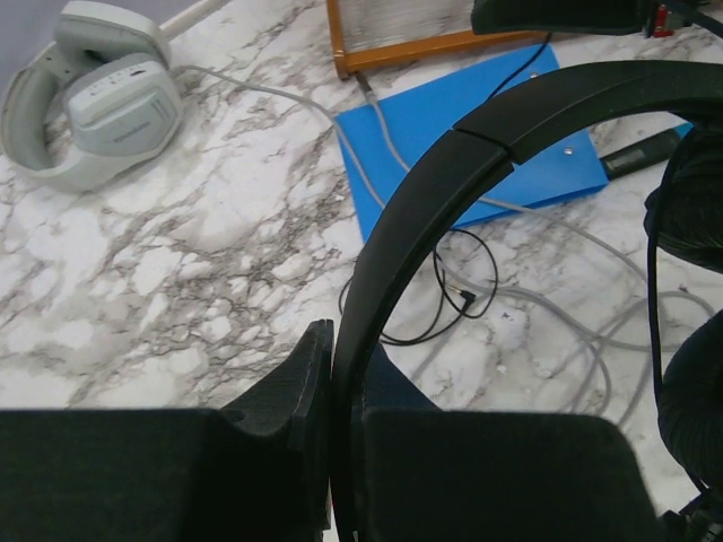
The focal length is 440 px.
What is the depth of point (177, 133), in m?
0.493
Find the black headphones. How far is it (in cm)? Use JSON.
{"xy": [566, 101], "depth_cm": 7.5}
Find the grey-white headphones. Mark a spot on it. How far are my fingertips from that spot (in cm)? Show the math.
Where the fingertips would meet: at (345, 332), depth ≈ 14.9 cm
Grey-white headphones: at (109, 57), depth ≈ 45.0 cm
Forward = object depth − fingertip depth = 45.0 − 14.9 = 30.1 cm
Right of the fingertips ≈ -25.7 cm
Down from the fingertips ≈ -24.5 cm
Straight-line distance = √(forward² + right² + down²) = √(30.1² + (-25.7)² + (-24.5)²) = 46.5 cm
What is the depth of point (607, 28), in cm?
20.8
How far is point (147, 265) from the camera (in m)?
0.453
